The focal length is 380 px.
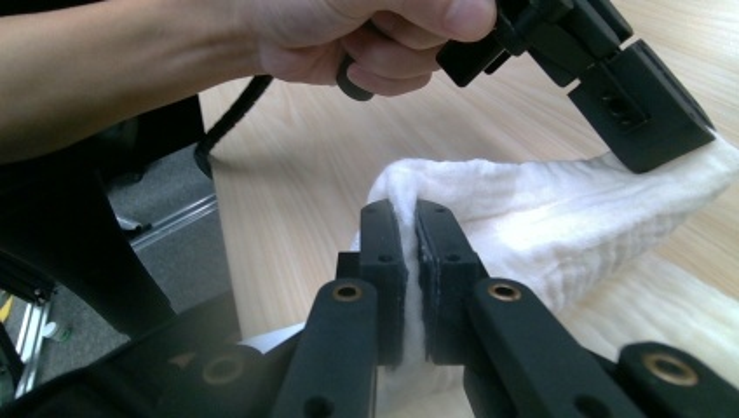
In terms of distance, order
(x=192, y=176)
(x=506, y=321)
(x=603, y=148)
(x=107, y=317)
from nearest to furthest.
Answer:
(x=506, y=321), (x=603, y=148), (x=107, y=317), (x=192, y=176)

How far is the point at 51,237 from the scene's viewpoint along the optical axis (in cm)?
32.1

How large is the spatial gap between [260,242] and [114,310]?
0.948ft

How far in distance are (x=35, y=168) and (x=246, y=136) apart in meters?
0.14

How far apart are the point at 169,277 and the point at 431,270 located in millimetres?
1304

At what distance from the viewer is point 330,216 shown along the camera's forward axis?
233 millimetres

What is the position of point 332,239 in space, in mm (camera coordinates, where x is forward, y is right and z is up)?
(221, -21, -18)

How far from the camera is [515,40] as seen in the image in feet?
0.41

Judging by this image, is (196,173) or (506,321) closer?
(506,321)

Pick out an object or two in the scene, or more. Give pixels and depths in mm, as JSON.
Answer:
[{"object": "cloth", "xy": [523, 216], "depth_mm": 141}]

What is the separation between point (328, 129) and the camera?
0.29 m

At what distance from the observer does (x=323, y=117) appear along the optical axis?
307mm

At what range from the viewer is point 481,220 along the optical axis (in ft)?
0.48

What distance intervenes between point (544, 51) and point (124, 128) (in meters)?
0.30

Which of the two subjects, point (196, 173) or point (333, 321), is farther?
point (196, 173)

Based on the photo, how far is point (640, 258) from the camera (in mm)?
167

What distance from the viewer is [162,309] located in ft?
1.47

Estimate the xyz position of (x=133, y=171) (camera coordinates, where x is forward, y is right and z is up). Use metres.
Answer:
(1.682, -1.052, 0.165)
